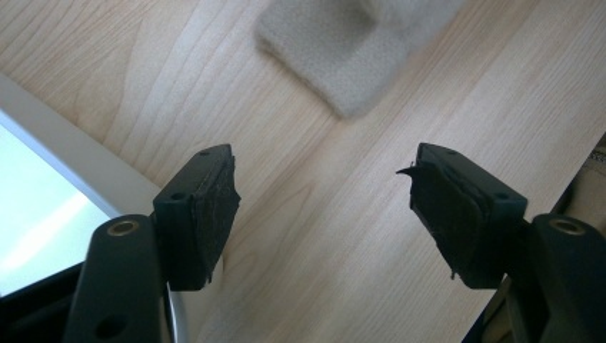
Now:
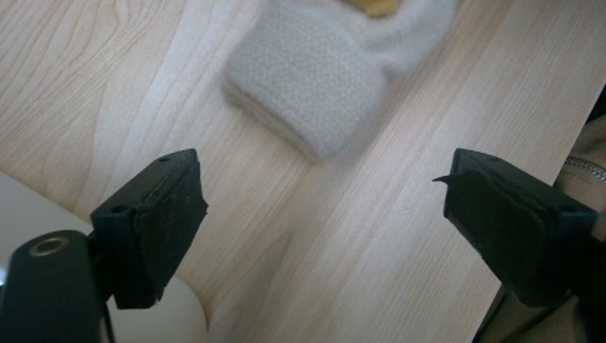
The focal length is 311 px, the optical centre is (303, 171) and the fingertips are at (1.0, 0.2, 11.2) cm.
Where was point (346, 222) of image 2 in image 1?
[368, 180]
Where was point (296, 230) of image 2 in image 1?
[317, 183]
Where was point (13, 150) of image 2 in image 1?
[49, 80]
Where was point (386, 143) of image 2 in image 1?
[415, 106]
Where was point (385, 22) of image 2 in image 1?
out of view
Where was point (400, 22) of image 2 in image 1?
out of view
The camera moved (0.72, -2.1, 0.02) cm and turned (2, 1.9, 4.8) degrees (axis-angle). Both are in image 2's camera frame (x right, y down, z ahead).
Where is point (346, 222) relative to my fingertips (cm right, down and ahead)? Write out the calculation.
Same point in image 1: (368, 180)
Lens distortion: small
Corrected for the turn = (368, 180) rotated by (-2, -1.9, -4.8) degrees = (358, 186)
Parallax in y = 186 − 222 = -36 px
Pixels from centre = 186 − 171 = 15 px
Depth = (focal length × move down − pixels from centre × move ahead) / parallax = (311 × (-2.1) − 15 × 0.02) / (-36) = (-653.1 − 0.3) / (-36) = -653.4 / (-36) = 18.1 cm
Right of the camera = (x − centre x) × depth / focal length = (346 − 303) × 18.1 / 311 = 2.5 cm
Down from the camera = (y − centre y) × depth / focal length = (222 − 171) × 18.1 / 311 = 3.0 cm
From the fingertips = (right, down, depth) − fingertips = (2.5, 3.0, 18.1) − (1.0, 0.2, 11.2) = (1.5, 2.8, 6.9) cm
Is that point where the fingertips would close? no
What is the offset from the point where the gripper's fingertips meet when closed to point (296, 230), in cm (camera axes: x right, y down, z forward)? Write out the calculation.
Same point in image 1: (317, 183)
Lens distortion: small
Corrected for the turn = (317, 183) rotated by (-2, -1.9, -4.8) degrees = (308, 193)
Parallax in y = 193 − 230 = -37 px
Pixels from centre = 193 − 171 = 22 px
Depth = (focal length × move down − pixels from centre × move ahead) / parallax = (311 × (-2.1) − 22 × 0.02) / (-37) = (-653.1 − 0.44) / (-37) = -653.54 / (-37) = 17.7 cm
Right of the camera = (x − centre x) × depth / focal length = (296 − 303) × 17.7 / 311 = -0.4 cm
Down from the camera = (y − centre y) × depth / focal length = (230 − 171) × 17.7 / 311 = 3.4 cm
From the fingertips = (right, down, depth) − fingertips = (-0.4, 3.4, 17.7) − (1.0, 0.2, 11.2) = (-1.4, 3.2, 6.5) cm
Is that point where the fingertips would close? no
